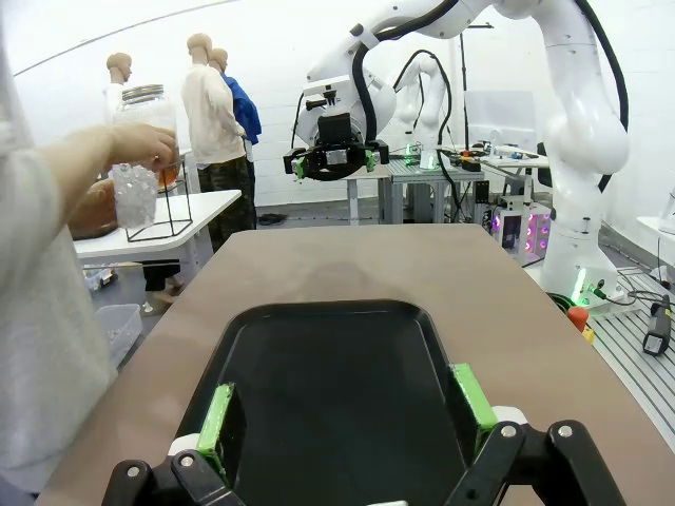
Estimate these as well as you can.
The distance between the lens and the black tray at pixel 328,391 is 15.1 in.
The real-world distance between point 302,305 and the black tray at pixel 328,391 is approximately 6.6 in.
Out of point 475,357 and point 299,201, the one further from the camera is point 299,201.
